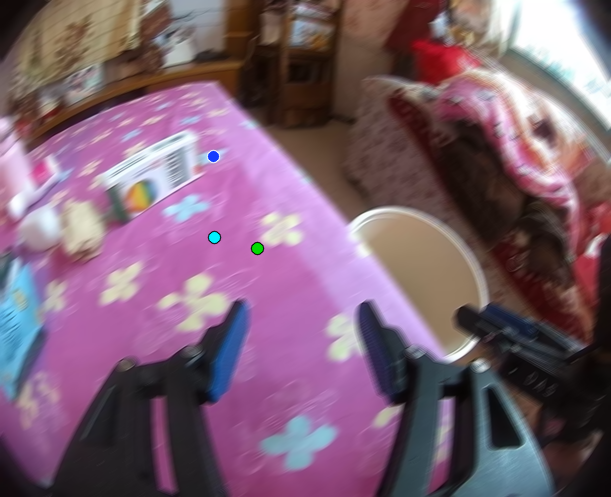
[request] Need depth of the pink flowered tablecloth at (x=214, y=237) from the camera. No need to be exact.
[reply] 7 inches
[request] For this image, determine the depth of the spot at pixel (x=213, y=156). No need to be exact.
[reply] 10 inches
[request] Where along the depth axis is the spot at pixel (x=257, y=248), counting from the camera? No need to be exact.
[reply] 7 inches
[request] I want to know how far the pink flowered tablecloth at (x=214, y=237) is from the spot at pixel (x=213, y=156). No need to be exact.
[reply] 5 inches
